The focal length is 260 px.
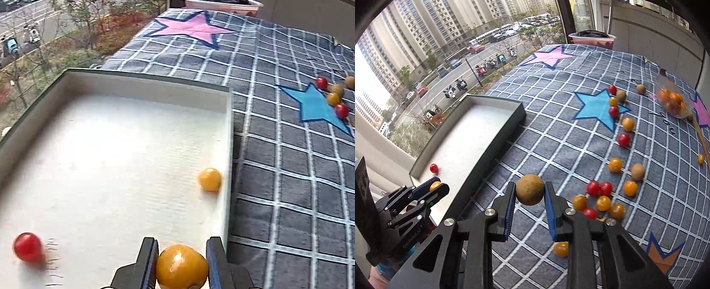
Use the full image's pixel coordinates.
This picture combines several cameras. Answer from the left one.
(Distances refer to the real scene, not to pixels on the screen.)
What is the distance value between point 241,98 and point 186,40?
0.675 feet

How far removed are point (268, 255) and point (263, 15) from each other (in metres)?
1.695

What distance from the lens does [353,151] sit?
0.279m

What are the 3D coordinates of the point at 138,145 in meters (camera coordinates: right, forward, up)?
(-0.038, 0.255, -0.001)

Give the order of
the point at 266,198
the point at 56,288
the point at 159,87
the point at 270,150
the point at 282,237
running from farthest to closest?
the point at 159,87, the point at 270,150, the point at 266,198, the point at 282,237, the point at 56,288

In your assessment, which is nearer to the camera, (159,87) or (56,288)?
(56,288)

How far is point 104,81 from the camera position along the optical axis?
0.309 m

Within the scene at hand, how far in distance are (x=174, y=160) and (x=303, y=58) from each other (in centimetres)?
40.7

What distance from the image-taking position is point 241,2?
1.072 metres

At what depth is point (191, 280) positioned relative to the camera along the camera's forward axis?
9.7cm

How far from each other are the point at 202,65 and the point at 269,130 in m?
0.168

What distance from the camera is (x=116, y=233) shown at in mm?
183

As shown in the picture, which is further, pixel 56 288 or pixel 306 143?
pixel 306 143

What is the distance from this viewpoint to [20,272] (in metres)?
0.151

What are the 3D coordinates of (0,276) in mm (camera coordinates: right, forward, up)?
(-136, 146, -94)

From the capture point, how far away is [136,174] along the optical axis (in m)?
0.228

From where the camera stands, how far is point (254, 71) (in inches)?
15.80
